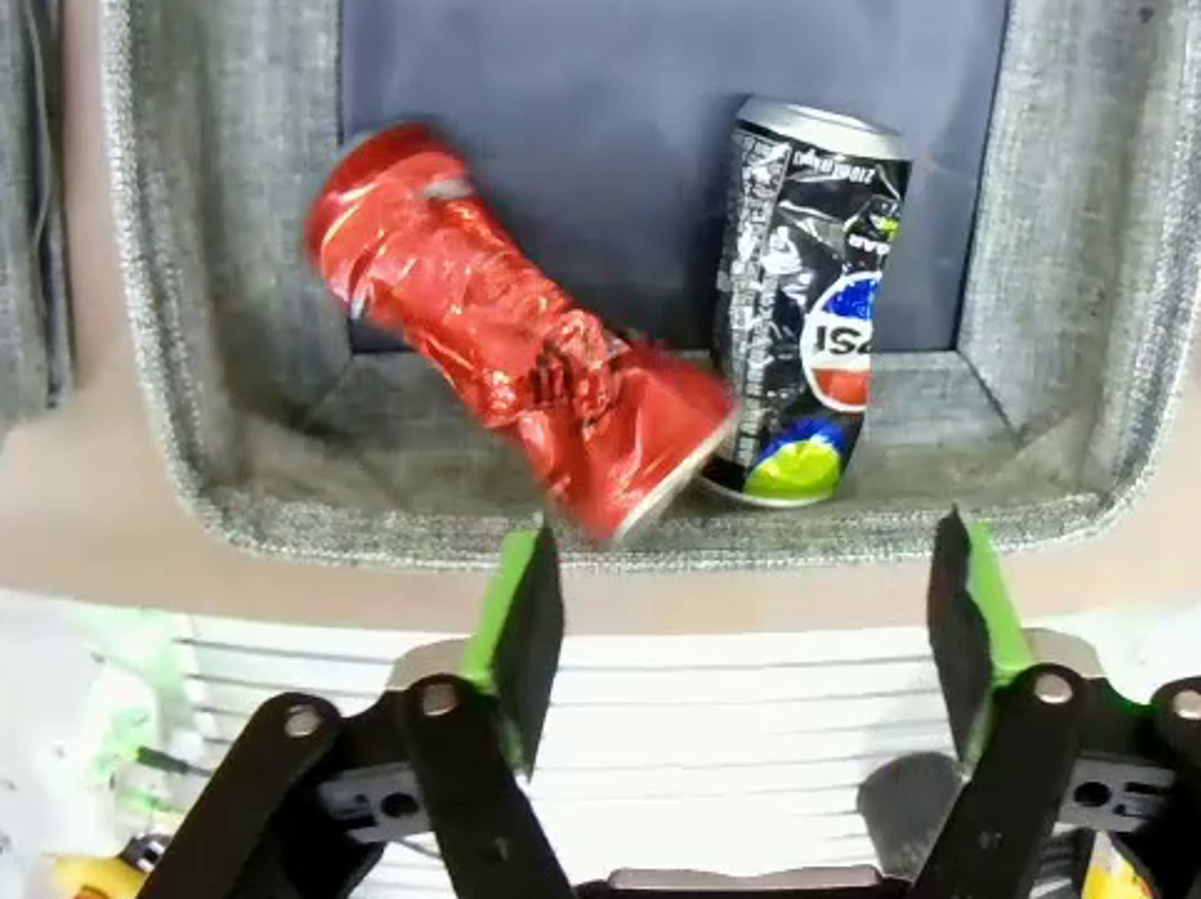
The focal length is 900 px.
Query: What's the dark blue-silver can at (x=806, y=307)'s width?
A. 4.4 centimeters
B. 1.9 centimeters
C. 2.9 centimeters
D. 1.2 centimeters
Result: A
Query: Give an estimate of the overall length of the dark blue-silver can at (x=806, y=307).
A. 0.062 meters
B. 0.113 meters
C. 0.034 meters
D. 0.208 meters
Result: B
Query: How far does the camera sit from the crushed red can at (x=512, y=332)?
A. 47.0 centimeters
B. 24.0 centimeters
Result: B
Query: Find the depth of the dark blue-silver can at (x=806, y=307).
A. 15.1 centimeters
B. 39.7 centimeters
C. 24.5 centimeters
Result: C
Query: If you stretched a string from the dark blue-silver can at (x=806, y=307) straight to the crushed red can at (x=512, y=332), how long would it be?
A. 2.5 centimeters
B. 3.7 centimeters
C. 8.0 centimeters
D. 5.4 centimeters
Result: C
